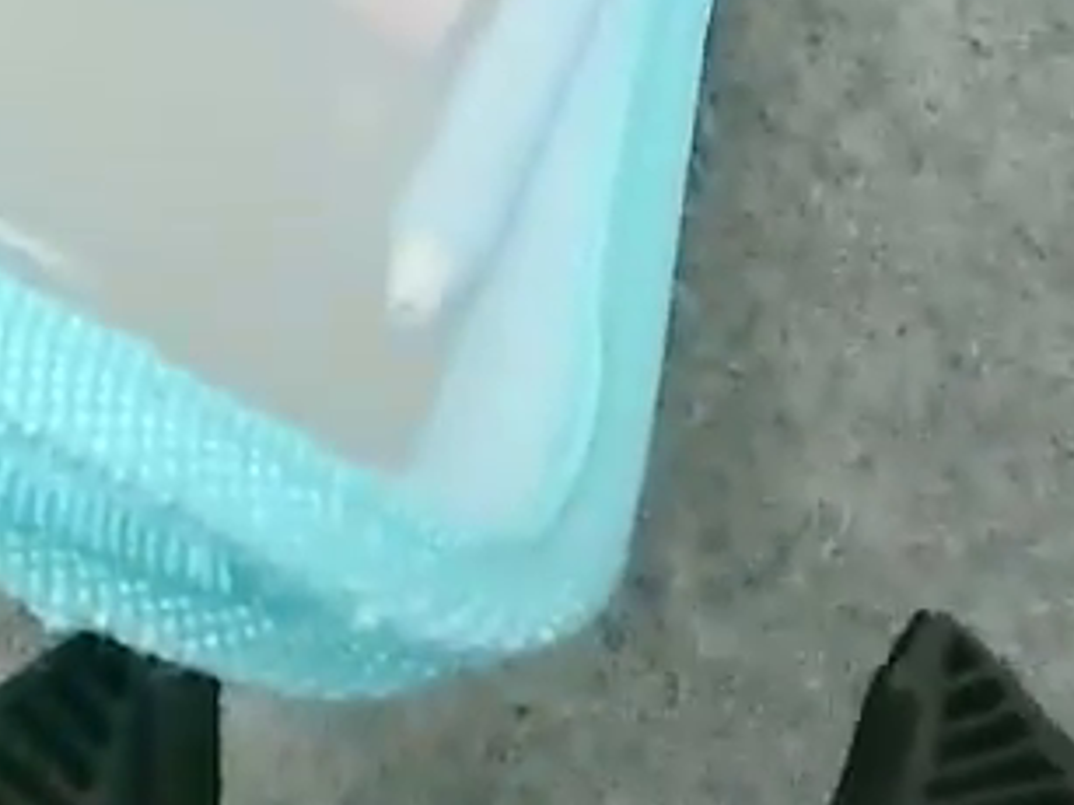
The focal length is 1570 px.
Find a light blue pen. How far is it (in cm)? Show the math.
Position in the image: (512, 36)
Edge pixels: (480, 28), (573, 70)
Size in pixels = √((573 - 480)² + (70 - 28)²) = 102 px
Actual size ≈ 1.5 cm
Depth = focal length · actual size / size in pixels = 1570 · 1.5 / 102 = 23.1 cm
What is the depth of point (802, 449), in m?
0.23
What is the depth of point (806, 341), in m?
0.24
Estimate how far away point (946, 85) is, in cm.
25.6
